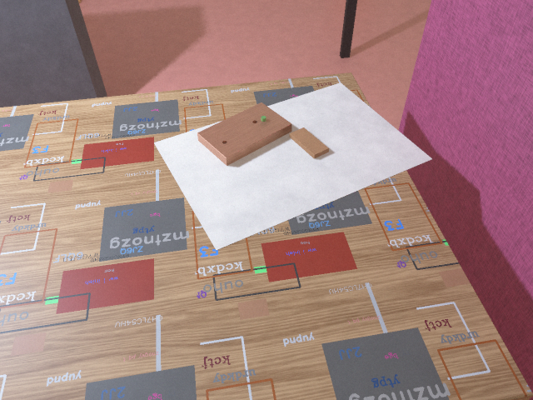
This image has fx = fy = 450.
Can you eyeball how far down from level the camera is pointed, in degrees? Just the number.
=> 47
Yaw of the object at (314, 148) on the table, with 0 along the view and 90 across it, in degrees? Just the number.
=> 34
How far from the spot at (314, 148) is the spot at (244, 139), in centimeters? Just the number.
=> 15.5
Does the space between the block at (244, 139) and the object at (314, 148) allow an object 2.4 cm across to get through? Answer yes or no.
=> no
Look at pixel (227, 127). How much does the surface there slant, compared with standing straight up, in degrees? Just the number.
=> 90
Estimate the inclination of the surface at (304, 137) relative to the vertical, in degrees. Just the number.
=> 90
